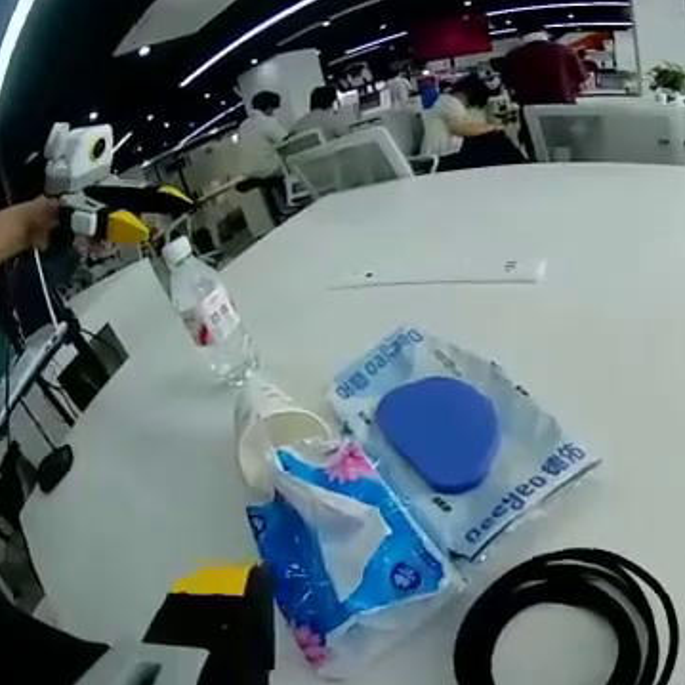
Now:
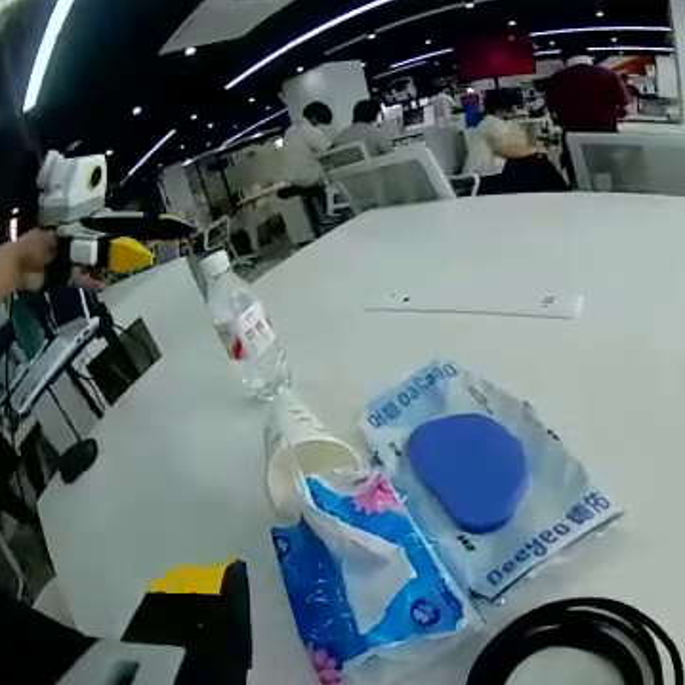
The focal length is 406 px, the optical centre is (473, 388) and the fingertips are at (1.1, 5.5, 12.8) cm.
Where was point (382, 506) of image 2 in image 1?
[355, 473]
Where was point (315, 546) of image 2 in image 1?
[291, 520]
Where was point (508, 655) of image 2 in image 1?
[495, 616]
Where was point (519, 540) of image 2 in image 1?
[496, 497]
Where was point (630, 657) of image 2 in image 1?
[620, 609]
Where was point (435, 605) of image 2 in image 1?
[416, 568]
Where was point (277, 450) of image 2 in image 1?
[247, 427]
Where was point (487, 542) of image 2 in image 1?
[463, 502]
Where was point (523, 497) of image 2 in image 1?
[497, 454]
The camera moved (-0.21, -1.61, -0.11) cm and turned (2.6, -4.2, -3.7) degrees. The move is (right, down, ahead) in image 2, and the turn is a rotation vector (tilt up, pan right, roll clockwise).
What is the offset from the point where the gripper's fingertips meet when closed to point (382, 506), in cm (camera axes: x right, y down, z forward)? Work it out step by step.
In image 1: (355, 473)
Lens distortion: too large to triangulate
Depth by eye ≈ 26.3 cm
Right of the camera ≈ -6.2 cm
Down from the camera ≈ 8.0 cm
From the fingertips = (right, down, depth) - fingertips = (-6.2, 8.0, 26.3) - (1.1, 5.5, 12.8) = (-7.3, 2.5, 13.5) cm
Between the fingers? no
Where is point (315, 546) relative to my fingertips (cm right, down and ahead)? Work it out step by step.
In image 1: (291, 520)
Lens distortion: too large to triangulate
Depth by eye ≈ 24.2 cm
Right of the camera ≈ -10.5 cm
Down from the camera ≈ 10.6 cm
From the fingertips = (right, down, depth) - fingertips = (-10.5, 10.6, 24.2) - (1.1, 5.5, 12.8) = (-11.6, 5.1, 11.4) cm
Between the fingers? no
